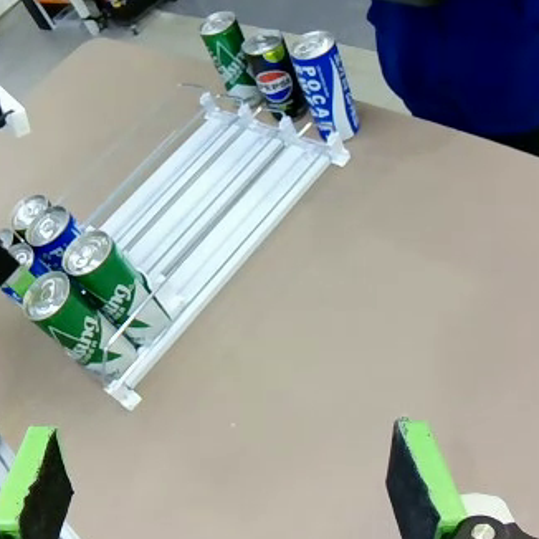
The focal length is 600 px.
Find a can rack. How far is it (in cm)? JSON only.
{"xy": [194, 210], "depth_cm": 71.9}
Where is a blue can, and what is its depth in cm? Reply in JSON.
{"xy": [53, 230], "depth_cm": 57.6}
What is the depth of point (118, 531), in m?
0.508
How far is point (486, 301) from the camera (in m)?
0.520
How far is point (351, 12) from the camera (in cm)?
246.7
